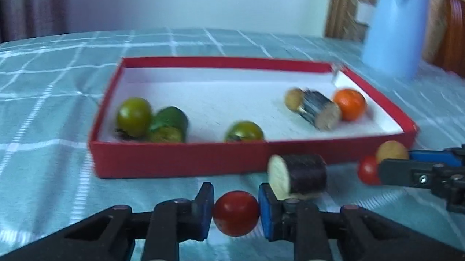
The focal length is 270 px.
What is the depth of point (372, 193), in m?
0.205
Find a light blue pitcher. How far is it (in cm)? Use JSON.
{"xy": [396, 31], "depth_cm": 50.8}
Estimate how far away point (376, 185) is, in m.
0.213
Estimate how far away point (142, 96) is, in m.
0.303
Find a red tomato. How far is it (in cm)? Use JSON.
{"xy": [236, 211], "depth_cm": 12.7}
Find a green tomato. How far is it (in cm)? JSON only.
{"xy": [134, 114], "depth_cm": 21.8}
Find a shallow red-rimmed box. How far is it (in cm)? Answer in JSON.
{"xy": [217, 91], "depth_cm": 33.3}
